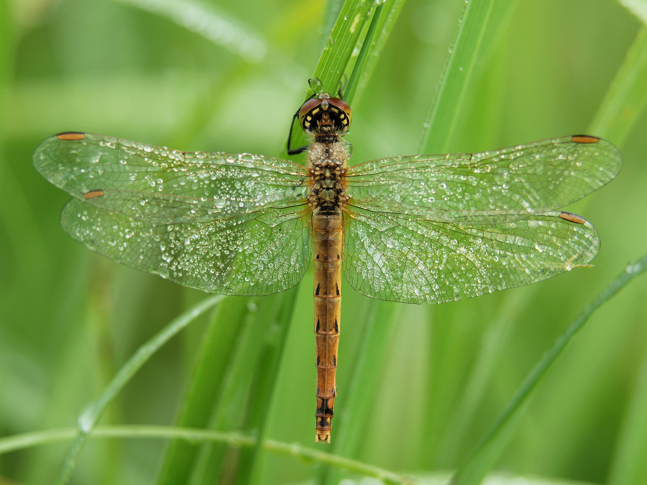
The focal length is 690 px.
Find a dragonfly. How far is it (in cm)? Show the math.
Pixel: (332, 219)
Opposite edges: (65, 210), (595, 233)
Span in the image = √((595 - 65)² + (233 - 210)²) = 530 px
True span ≈ 5.4 cm
Distance from the camera = focal length × true span / span in the image = 690 × 5.4 / 530 = 7.0 cm
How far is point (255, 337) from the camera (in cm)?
6.5
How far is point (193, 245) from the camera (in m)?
0.071
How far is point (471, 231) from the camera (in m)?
0.070
